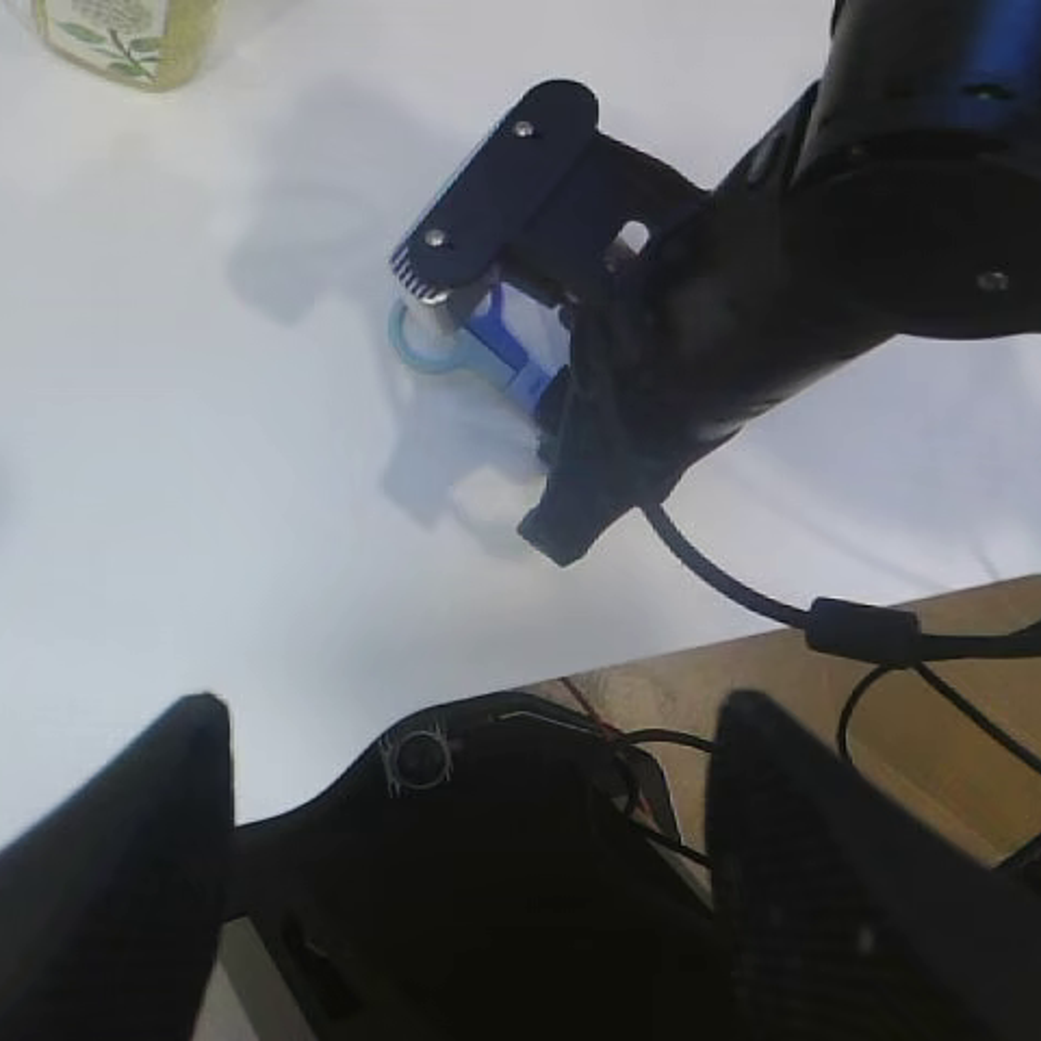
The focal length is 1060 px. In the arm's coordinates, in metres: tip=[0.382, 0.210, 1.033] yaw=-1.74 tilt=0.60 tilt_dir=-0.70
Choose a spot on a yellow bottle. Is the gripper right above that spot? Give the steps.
Yellow bottle: at (146, 44)
Where the gripper would land: (213, 674)
Gap right in the picture ≈ -0.033 m
Gap up in the picture ≈ 0.213 m
Picture right, in the arm's axes = (cos(yaw), sin(yaw)) = (cos(-1.74), sin(-1.74)) = (-0.168, -0.986)
Picture up, in the arm's axes = (-sin(yaw), cos(yaw)) = (0.986, -0.168)
Move = gap right · picture right + gap up · picture up = -0.033 · (-0.168, -0.986) + 0.213 · (0.986, -0.168) = (0.216, -0.003) m
New position = tip + move = (0.382, 0.210) + (0.216, -0.003) = (0.598, 0.207) m
Length of the move = √(0.216² + (-0.003)²) = 0.216 m
Lined up (within 0.02 m)? 0.216 ≥ 0.02, so no
